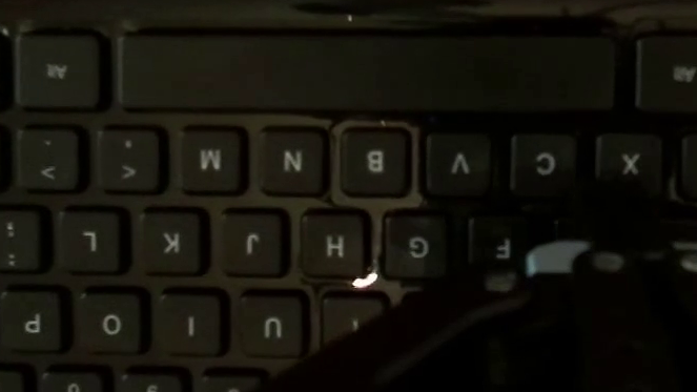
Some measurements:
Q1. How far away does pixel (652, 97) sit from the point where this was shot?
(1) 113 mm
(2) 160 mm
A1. (2) 160 mm

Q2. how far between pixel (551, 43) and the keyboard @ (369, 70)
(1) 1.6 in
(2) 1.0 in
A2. (1) 1.6 in

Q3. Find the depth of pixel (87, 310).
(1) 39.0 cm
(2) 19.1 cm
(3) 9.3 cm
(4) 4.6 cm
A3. (2) 19.1 cm

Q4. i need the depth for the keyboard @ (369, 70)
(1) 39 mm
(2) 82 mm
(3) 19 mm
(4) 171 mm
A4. (4) 171 mm

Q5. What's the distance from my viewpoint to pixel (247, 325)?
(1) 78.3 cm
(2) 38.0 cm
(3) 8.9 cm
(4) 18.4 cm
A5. (4) 18.4 cm

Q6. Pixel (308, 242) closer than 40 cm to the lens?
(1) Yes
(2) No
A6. (1) Yes

